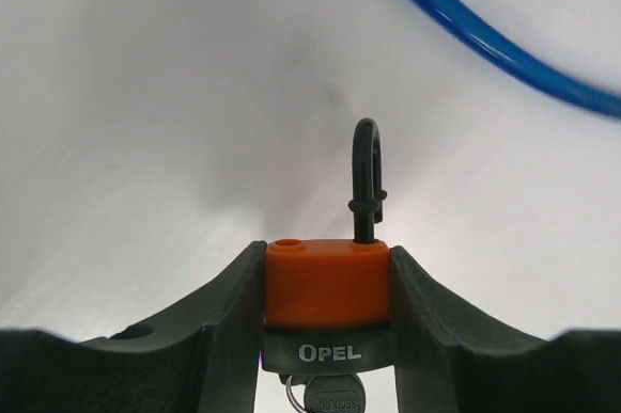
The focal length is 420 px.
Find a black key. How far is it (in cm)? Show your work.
Location: (331, 396)
Edges: (304, 402), (365, 402)
Apparent span = 365 - 304 = 61 px
Physical span ~ 2.1 cm
Distance = focal length * physical span / apparent span = 420 * 2.1 / 61 = 14.5 cm
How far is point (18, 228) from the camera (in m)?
0.171
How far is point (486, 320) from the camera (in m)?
0.083
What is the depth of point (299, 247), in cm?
13.6
